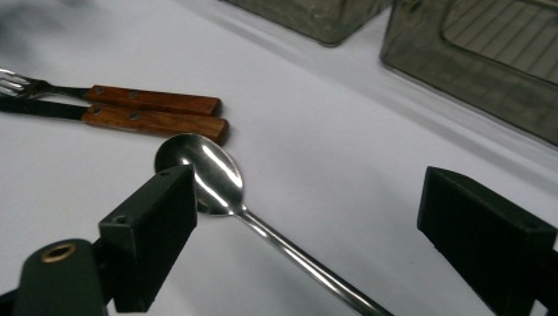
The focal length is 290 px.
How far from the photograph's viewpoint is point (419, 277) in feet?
0.388

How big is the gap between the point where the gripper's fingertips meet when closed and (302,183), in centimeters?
3.7

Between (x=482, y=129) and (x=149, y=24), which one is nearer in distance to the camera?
(x=482, y=129)

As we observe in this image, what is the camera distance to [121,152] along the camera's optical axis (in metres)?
0.172

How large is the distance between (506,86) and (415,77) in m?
0.049

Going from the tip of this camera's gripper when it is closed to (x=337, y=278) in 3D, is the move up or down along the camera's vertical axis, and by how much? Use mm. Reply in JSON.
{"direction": "down", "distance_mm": 44}

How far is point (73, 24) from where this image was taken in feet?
0.895

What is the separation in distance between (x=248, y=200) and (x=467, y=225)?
0.097 m

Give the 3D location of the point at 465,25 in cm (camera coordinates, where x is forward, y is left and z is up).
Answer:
(21.8, -14.3, 10.1)

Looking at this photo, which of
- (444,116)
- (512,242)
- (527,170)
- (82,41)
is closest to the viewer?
(512,242)

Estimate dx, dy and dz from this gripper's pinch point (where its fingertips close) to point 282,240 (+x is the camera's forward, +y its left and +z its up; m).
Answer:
(0.020, 0.007, -0.031)

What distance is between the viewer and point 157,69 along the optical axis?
21.8 centimetres

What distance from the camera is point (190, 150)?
0.489ft

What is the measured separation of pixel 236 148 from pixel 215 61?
0.088 m

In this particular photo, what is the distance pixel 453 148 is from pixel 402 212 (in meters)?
0.051

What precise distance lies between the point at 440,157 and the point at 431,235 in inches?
3.04

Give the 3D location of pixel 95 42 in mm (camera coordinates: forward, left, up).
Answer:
(249, 161, 101)

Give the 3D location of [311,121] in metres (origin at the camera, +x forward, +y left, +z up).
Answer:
(0.173, -0.020, 0.022)

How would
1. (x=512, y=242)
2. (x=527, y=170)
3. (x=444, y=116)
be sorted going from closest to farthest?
1. (x=512, y=242)
2. (x=527, y=170)
3. (x=444, y=116)

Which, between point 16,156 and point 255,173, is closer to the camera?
point 255,173

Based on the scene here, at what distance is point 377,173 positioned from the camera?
0.149 meters

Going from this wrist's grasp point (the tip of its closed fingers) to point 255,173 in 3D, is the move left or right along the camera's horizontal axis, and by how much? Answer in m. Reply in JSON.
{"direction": "left", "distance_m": 0.021}

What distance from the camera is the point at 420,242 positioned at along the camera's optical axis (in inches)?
4.96

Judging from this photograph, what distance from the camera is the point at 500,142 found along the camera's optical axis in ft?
0.505

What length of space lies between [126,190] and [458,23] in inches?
10.25

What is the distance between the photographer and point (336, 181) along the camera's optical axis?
14.8cm
